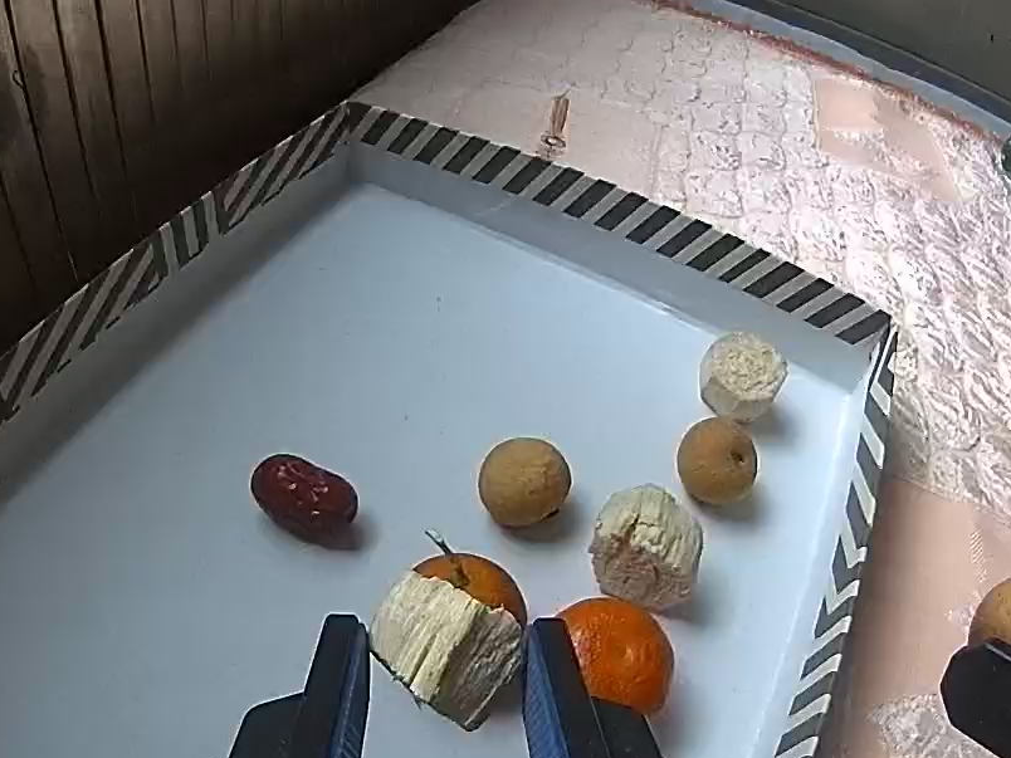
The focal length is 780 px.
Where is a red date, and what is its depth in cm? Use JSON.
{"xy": [313, 503], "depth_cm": 19.4}
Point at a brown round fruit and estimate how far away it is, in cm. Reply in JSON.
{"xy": [718, 458], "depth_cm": 20.6}
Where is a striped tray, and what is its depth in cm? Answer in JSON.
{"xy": [48, 611], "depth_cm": 18.3}
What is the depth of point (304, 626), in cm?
18.9
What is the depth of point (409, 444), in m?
0.226
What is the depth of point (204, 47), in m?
0.322
